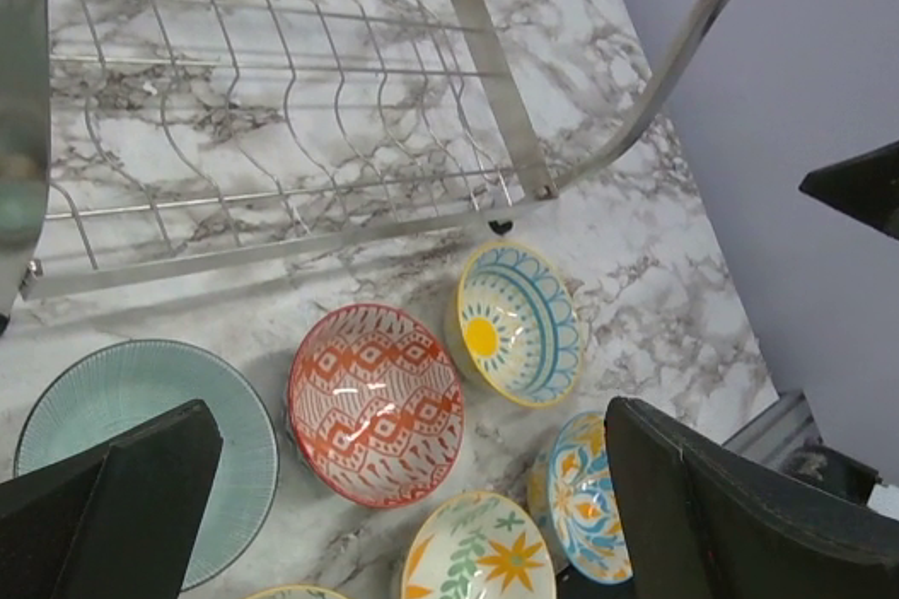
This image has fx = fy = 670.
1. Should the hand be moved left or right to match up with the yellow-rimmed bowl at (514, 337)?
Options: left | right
right
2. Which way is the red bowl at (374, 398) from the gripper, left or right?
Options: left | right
left
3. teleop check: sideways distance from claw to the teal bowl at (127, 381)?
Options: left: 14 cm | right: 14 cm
left: 14 cm
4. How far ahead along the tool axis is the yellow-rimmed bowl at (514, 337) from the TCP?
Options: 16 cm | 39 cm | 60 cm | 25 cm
25 cm
